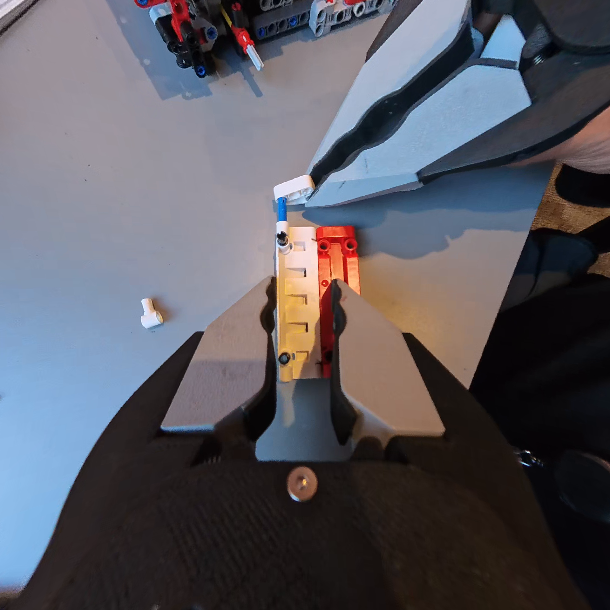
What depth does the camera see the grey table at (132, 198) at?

152 mm.

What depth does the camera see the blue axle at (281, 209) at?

148 mm.

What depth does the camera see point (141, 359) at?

141 mm.

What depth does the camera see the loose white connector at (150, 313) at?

138 mm.

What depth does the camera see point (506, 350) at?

194 mm.

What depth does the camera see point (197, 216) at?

155 mm.

